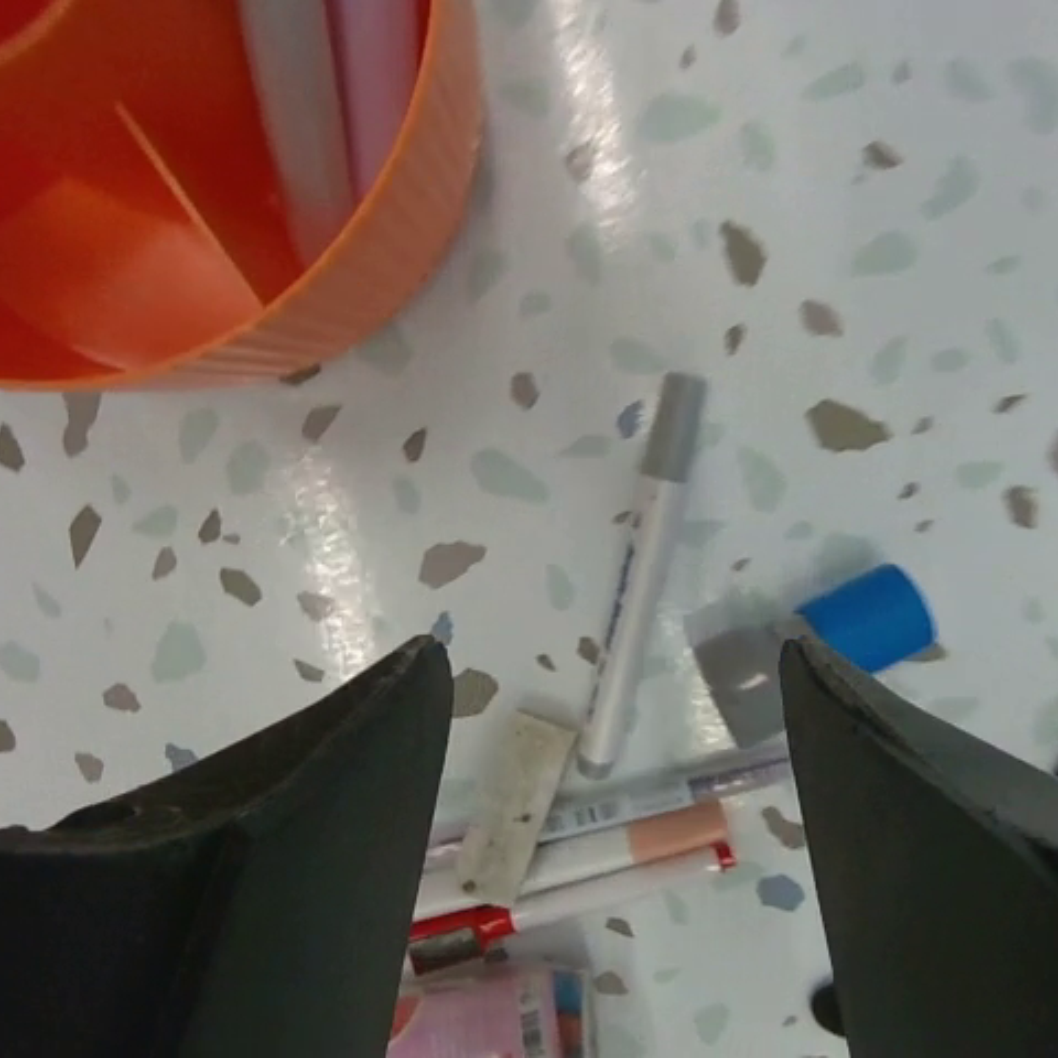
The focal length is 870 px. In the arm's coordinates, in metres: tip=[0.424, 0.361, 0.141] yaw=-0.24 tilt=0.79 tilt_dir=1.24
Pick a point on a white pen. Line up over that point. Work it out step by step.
White pen: at (664, 468)
Going straight down, the gripper lands at: (585, 567)
Offset right in the image ≈ 0.023 m
Offset up in the image ≈ 0.029 m
Image right, in the arm's axes = (cos(yaw), sin(yaw)) = (cos(-0.24), sin(-0.24)) = (0.971, -0.238)
Image up, in the arm's axes = (-sin(yaw), cos(yaw)) = (0.238, 0.971)
Move = offset right × image right + offset up × image up = 0.023 × (0.971, -0.238) + 0.029 × (0.238, 0.971) = (0.029, 0.023) m
New position = tip + move = (0.424, 0.361) + (0.029, 0.023) = (0.453, 0.384) m
Length of the move = √(0.029² + 0.023²) = 0.037 m
Lined up already (within 0.02 m)? 0.037 ≥ 0.02, so no
